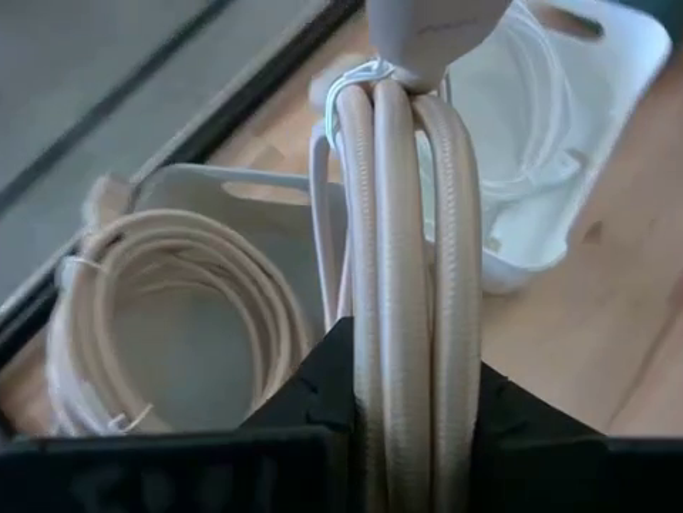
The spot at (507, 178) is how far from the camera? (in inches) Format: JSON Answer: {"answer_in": 13.4}
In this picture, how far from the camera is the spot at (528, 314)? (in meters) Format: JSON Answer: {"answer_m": 0.310}
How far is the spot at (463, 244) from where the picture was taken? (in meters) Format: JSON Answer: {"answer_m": 0.067}
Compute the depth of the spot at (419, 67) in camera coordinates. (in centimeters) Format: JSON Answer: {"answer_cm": 8.2}
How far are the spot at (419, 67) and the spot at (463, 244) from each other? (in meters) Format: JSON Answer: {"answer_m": 0.035}
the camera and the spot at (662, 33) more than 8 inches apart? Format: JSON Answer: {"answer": true}
